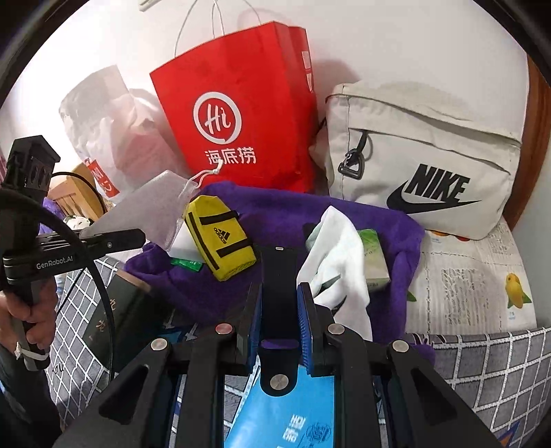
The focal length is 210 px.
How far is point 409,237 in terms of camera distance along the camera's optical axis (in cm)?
21.6

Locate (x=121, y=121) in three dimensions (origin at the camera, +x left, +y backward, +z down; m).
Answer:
(0.278, -0.254, -0.198)

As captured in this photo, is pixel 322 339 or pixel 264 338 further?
pixel 264 338

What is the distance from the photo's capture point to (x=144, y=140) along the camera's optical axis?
1.017 ft

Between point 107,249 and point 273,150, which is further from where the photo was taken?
point 273,150

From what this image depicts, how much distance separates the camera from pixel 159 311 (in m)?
0.221

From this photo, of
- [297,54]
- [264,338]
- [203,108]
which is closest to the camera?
[264,338]

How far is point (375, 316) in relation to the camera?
19.4 cm

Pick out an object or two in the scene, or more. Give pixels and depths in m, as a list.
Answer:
- black strap [278, 276]: 0.125 m

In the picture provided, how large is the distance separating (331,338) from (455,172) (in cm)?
26.3

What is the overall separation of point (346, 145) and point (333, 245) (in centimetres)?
14.7

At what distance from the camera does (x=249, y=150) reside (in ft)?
0.945

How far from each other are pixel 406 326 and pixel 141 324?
301mm

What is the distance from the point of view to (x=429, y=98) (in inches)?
7.51

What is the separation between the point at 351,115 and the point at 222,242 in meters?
0.230

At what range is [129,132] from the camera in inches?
10.97

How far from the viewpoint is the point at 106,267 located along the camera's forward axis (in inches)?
11.62

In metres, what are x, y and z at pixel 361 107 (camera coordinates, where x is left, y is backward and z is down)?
(-0.103, -0.218, -0.160)
